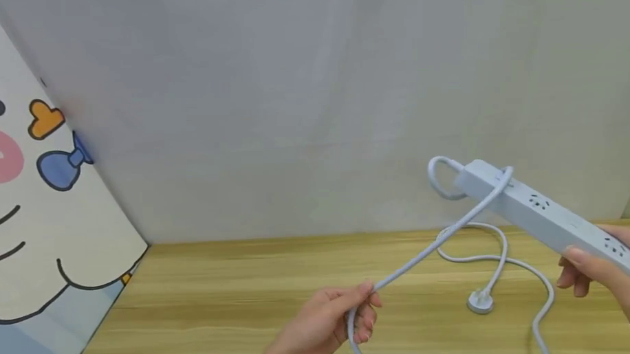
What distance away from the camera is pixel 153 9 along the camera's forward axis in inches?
23.43

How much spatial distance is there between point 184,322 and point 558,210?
1.931 ft

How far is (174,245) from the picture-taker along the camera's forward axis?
0.765m

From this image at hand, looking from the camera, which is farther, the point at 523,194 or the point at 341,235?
the point at 341,235

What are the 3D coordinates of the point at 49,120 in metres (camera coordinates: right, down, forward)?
(-0.444, -0.103, 0.592)

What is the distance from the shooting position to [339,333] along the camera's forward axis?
15.70 inches

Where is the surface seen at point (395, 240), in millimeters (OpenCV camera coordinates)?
(158, 139, 681)

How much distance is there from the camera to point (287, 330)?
368 millimetres

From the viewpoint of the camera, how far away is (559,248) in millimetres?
305

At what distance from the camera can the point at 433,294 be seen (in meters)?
0.590

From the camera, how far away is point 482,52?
1.834 ft

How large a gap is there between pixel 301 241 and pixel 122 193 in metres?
0.385

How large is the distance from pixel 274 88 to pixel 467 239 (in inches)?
19.08

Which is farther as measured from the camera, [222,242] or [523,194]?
[222,242]

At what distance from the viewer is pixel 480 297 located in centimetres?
54.1

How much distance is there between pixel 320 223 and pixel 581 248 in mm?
457

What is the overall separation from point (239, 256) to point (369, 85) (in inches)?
17.35

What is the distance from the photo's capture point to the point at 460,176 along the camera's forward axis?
361 mm

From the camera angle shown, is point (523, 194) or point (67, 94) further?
point (67, 94)

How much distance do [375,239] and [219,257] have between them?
323mm

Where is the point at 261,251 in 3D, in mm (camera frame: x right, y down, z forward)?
(-110, 171, 713)
